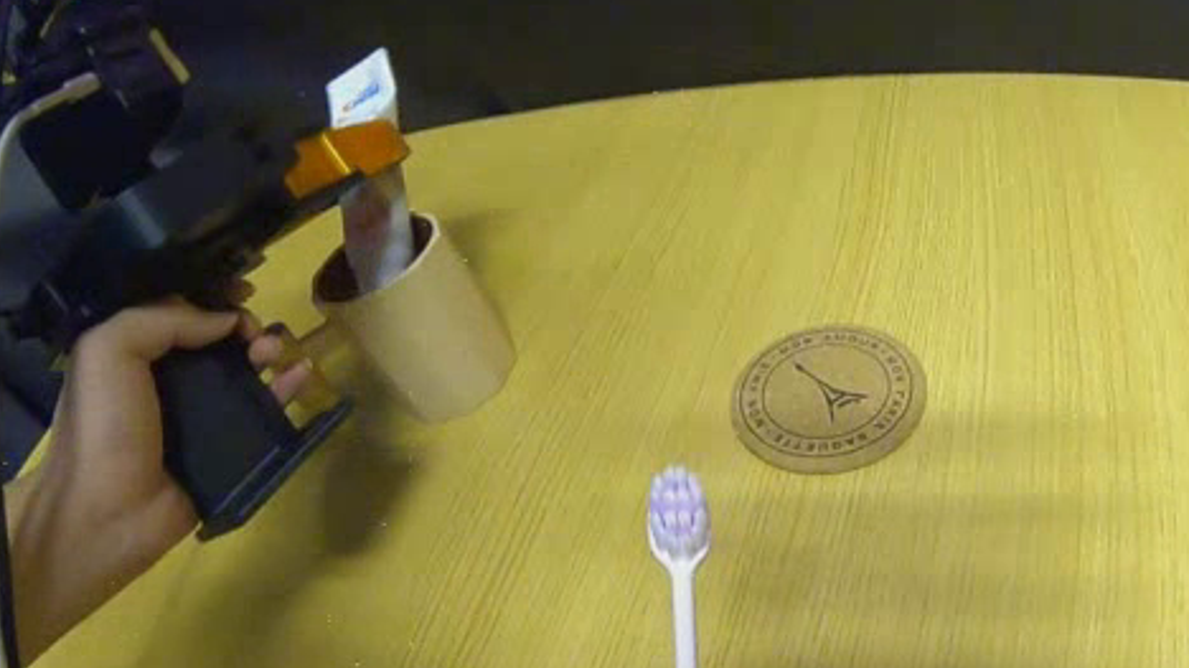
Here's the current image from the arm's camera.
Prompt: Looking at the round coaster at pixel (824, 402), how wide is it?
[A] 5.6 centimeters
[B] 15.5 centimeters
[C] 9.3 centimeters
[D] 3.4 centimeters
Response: [C]

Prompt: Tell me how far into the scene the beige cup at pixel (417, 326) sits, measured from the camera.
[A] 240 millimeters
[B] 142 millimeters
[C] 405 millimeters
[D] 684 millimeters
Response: [C]

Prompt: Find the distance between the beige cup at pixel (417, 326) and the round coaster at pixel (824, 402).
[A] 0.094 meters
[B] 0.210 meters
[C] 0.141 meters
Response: [B]

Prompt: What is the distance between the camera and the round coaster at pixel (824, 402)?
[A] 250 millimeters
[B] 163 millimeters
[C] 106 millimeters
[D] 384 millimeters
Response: [D]

